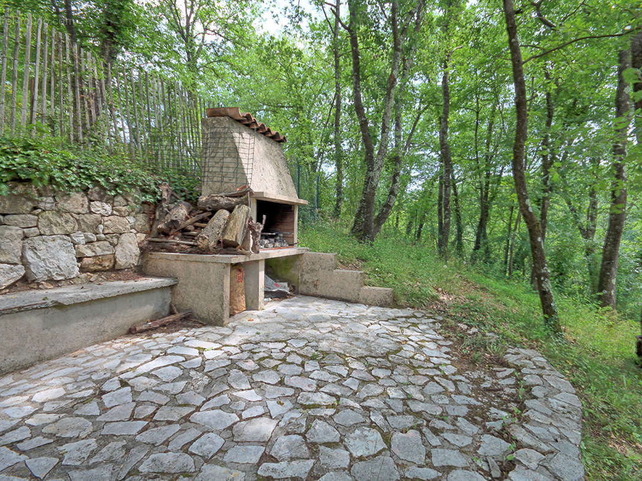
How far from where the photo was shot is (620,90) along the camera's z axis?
579 centimetres

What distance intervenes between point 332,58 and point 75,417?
44.0 ft

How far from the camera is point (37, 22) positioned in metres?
3.54

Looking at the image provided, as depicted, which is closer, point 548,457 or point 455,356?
point 548,457

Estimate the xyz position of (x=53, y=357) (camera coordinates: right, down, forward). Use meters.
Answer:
(-2.59, 1.14, 2.81)

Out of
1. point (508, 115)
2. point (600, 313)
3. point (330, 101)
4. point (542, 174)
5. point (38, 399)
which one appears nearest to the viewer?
point (38, 399)

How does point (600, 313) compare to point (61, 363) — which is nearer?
point (61, 363)

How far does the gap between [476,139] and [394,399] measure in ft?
36.7

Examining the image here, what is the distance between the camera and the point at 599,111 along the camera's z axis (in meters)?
7.35

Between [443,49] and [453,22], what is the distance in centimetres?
92

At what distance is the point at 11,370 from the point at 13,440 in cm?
120

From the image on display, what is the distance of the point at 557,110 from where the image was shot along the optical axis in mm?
8580

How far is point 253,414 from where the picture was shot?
2034mm

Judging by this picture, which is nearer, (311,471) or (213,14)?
(311,471)

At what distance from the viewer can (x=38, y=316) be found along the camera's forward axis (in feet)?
8.87

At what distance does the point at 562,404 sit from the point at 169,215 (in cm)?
501

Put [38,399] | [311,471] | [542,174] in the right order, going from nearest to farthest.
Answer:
[311,471] < [38,399] < [542,174]

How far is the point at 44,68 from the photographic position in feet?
11.6

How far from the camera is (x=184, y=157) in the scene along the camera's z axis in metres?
5.28

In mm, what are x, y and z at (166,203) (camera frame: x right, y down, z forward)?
(-2372, -583, 4422)

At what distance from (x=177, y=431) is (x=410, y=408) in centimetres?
167

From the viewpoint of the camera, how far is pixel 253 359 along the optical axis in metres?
2.85

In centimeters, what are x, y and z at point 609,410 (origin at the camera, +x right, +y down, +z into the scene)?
(246, 144, 225)
